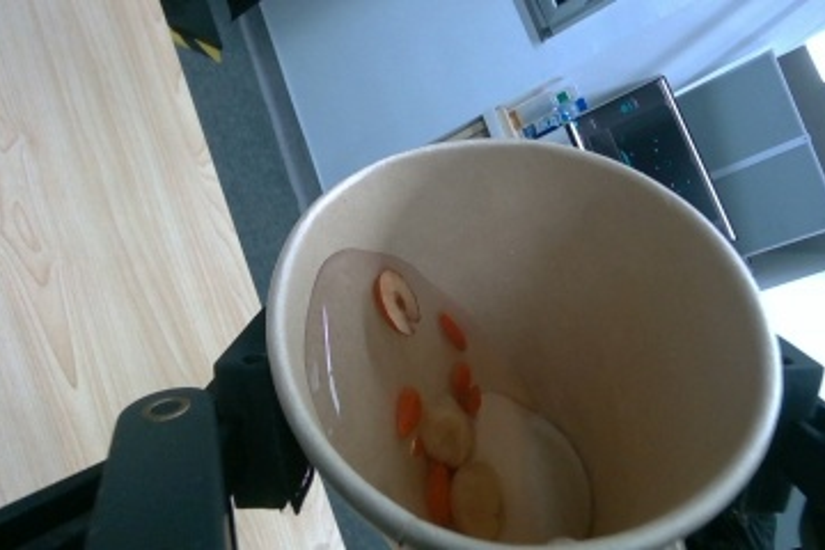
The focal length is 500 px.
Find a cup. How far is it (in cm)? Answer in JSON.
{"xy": [601, 276], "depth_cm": 10.2}
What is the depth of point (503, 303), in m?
0.122
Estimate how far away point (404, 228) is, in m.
0.100
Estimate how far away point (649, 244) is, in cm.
9.2
